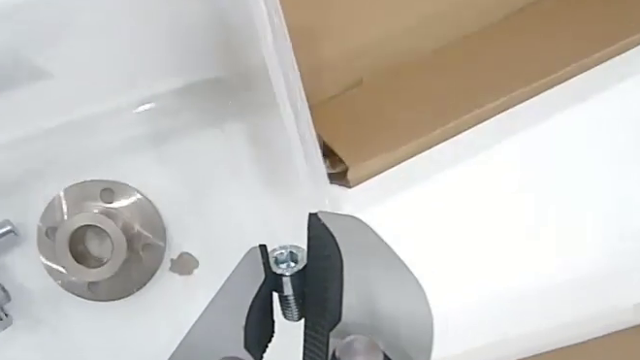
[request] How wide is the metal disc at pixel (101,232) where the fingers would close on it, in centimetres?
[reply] 6
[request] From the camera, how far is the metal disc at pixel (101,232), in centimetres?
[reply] 21
